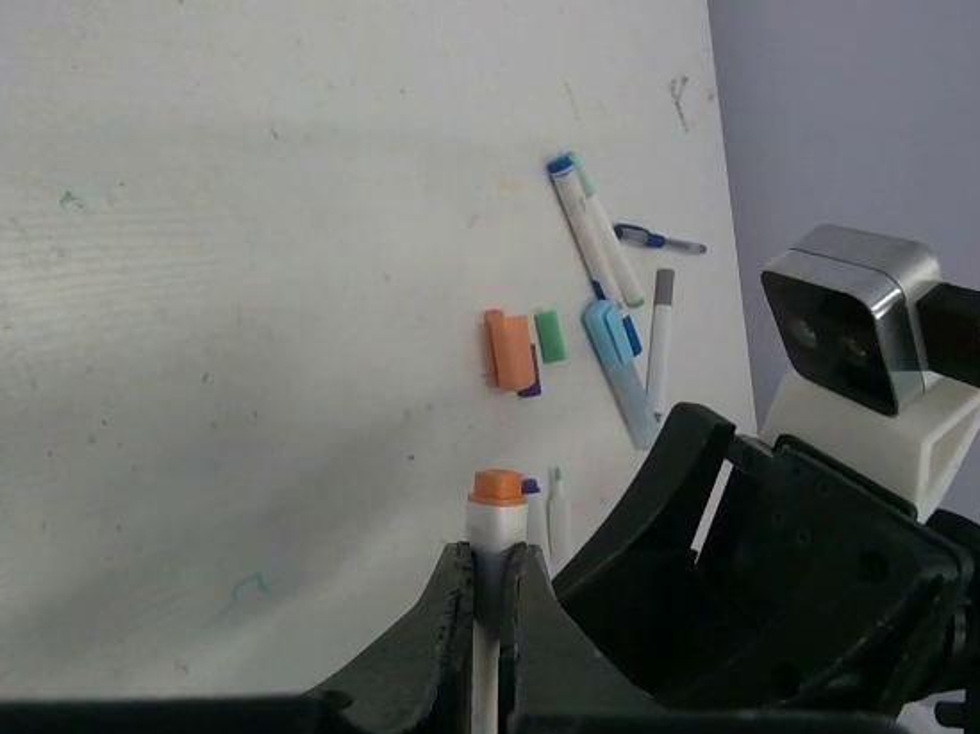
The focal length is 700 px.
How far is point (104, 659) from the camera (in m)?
0.228
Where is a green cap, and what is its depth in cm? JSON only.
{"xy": [550, 334], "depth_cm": 41.8}
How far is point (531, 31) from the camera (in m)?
0.416
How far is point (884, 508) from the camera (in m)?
0.167
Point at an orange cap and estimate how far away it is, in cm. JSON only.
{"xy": [506, 349], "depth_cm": 37.3}
